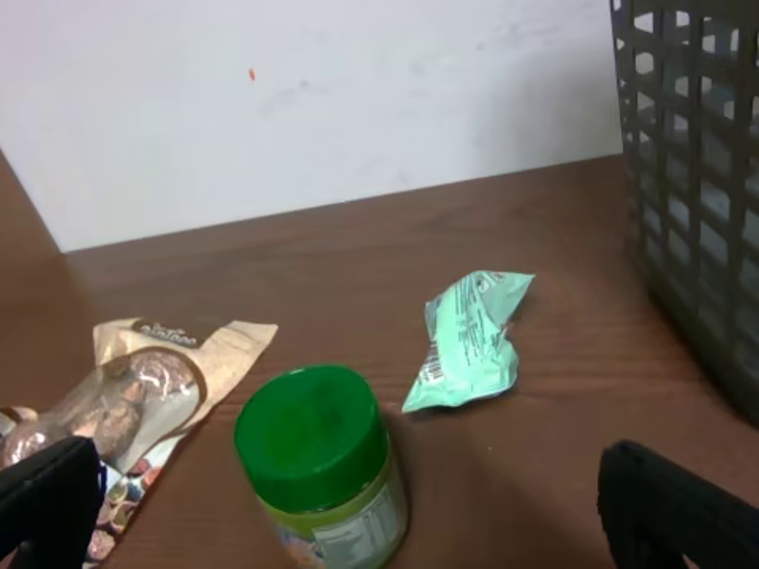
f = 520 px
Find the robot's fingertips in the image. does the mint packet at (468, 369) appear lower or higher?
In the image, the mint packet at (468, 369) appears higher than the robot's fingertips.
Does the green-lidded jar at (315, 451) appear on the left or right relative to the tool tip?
To center on the green-lidded jar at (315, 451), the arm must translate left.
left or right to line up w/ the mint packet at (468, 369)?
The mint packet at (468, 369) is positioned to the gripper's right.
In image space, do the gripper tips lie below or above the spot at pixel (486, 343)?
In the image, the gripper tips are below the spot at pixel (486, 343).
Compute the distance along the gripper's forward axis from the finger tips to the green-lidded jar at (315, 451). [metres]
The along-axis distance from the fingertips to the green-lidded jar at (315, 451) works out to 0.090 metres.
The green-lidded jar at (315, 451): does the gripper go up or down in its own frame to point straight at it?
For pointing at the green-lidded jar at (315, 451), the required vertical shift in the gripper's own frame is down.
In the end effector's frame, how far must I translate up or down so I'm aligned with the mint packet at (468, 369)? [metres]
The TCP, moving up or down in the gripper frame to center on the mint packet at (468, 369), needs to go 0.099 metres down.
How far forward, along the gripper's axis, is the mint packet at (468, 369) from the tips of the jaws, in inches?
In the pointing direction, the distance still to close between the jaws and the mint packet at (468, 369) is 6.7 inches.
